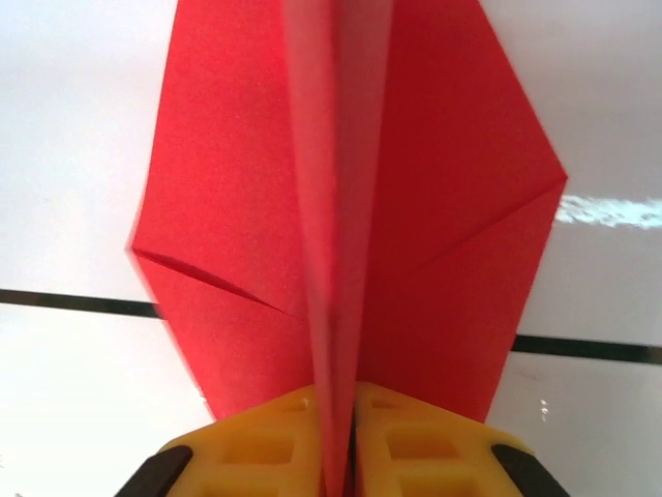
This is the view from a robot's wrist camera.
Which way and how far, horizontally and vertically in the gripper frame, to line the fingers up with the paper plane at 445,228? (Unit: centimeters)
2.1 centimeters right and 4.0 centimeters up
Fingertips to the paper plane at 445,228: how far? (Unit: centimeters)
4.6 centimeters
